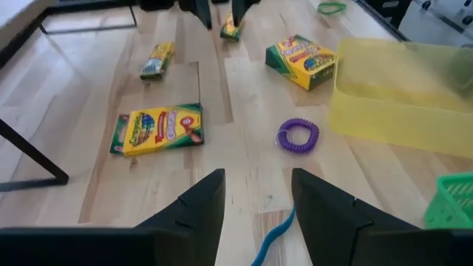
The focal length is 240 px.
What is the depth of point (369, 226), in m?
0.059
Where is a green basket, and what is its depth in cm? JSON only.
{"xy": [448, 213], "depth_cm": 18.6}
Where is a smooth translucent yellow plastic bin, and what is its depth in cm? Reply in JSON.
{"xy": [378, 84], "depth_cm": 35.2}
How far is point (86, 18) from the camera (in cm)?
56.0
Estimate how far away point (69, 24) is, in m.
0.545
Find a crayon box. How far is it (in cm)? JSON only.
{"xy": [298, 58], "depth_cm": 36.6}
